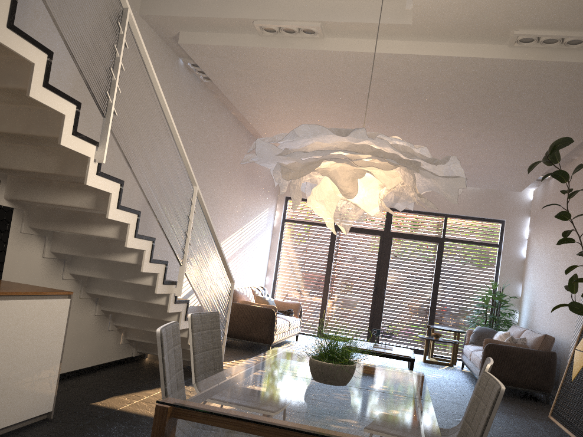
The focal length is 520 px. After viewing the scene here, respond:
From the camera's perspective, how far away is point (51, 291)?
349 cm

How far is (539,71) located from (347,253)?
663cm

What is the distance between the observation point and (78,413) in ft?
12.3

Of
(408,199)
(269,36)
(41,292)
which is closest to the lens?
(408,199)

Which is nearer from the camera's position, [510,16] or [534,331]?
[510,16]

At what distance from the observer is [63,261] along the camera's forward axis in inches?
177

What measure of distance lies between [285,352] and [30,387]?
5.44ft

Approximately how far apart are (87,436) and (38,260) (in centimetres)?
156

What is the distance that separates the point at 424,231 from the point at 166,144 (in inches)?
307

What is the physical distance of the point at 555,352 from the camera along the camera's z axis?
689cm

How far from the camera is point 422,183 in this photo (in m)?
2.73

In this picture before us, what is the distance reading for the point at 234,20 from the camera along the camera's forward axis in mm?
5105

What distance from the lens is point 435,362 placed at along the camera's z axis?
9.30 meters

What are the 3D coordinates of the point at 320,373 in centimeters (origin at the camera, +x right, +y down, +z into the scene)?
(14, 76, 251)

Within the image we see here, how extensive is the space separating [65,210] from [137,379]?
196 cm

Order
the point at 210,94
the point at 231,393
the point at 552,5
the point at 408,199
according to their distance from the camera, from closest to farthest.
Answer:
the point at 231,393, the point at 408,199, the point at 552,5, the point at 210,94

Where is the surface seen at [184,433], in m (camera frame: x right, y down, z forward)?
(-0.47, 0.94, 2.23)

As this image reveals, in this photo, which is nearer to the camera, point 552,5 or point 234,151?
point 552,5

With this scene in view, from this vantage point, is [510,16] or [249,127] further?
[249,127]

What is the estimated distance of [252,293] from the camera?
9015 mm

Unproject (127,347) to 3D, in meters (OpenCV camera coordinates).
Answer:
(-1.81, 1.43, 5.71)

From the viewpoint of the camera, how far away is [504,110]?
6034 millimetres

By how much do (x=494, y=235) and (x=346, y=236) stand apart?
300 cm
